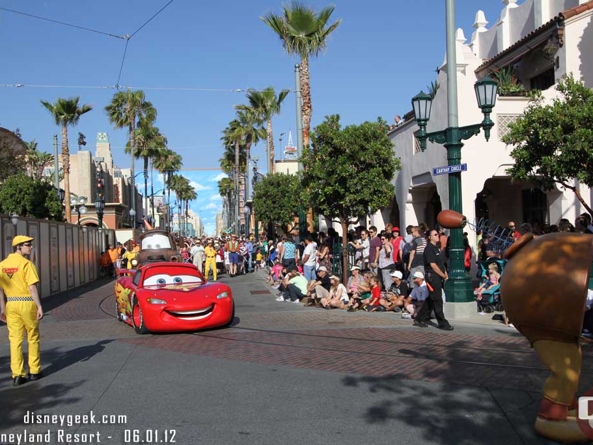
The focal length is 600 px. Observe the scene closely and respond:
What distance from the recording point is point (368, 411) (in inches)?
225

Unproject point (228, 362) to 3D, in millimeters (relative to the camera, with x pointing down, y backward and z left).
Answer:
(1903, -8108, 920)

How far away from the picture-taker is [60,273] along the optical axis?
2144 centimetres

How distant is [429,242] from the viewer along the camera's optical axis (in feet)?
36.0

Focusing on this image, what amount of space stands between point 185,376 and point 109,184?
58.5 meters

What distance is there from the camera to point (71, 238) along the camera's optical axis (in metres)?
23.5

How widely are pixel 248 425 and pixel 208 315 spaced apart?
5.65 m

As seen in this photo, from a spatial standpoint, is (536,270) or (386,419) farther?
(386,419)

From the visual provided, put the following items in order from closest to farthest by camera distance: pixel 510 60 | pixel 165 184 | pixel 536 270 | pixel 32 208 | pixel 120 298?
pixel 536 270, pixel 120 298, pixel 510 60, pixel 32 208, pixel 165 184

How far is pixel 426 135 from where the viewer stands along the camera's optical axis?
500 inches

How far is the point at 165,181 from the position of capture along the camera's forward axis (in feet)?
246

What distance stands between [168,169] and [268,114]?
101 feet

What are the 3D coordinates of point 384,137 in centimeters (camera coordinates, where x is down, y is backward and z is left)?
(-255, -1779, -263)

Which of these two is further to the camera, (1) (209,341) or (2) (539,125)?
(2) (539,125)

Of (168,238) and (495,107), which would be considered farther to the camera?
(168,238)

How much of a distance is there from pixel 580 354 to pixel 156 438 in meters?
3.53

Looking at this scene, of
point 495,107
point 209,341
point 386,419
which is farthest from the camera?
point 495,107

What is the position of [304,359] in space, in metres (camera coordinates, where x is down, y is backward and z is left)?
(1.89, -8.22, -0.11)

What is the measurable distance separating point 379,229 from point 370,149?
10165mm

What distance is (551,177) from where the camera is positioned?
43.5 feet

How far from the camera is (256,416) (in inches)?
221

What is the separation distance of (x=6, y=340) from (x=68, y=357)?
2.89m

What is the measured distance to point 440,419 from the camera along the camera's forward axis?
5.40 metres
